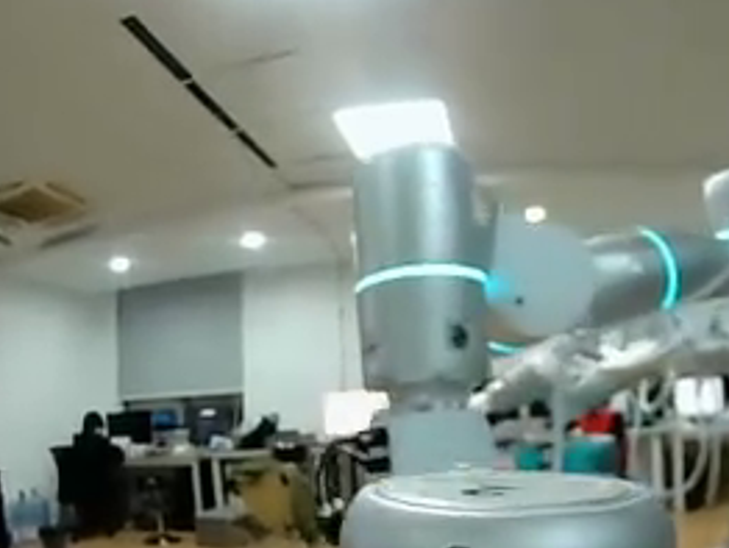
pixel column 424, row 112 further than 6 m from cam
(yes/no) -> No
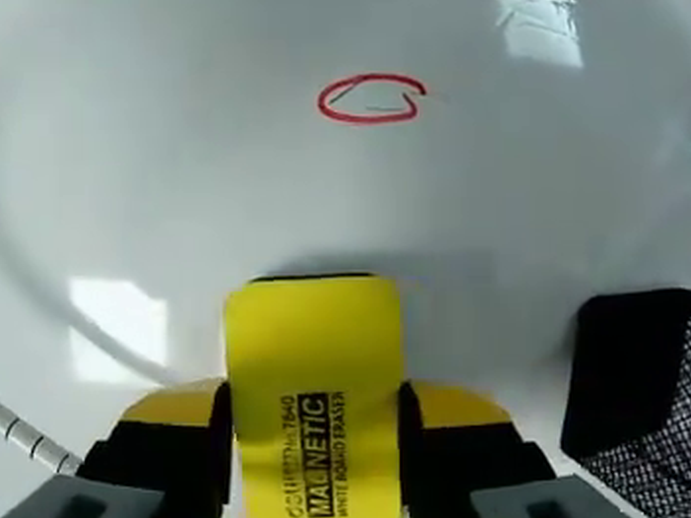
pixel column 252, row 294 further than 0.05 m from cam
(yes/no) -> Yes
